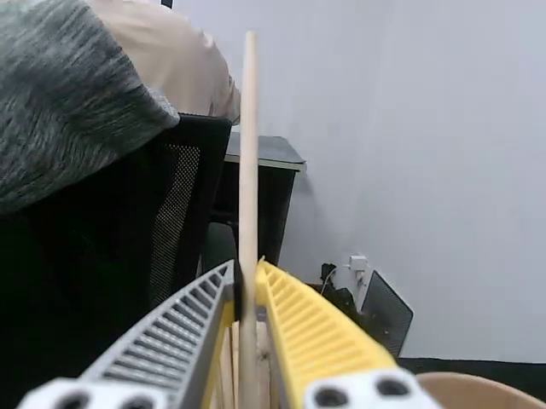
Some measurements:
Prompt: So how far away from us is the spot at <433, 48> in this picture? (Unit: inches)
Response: 44 inches

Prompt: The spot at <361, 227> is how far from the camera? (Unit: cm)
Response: 143 centimeters

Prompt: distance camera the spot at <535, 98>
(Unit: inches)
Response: 31 inches

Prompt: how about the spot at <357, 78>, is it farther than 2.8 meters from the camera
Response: No

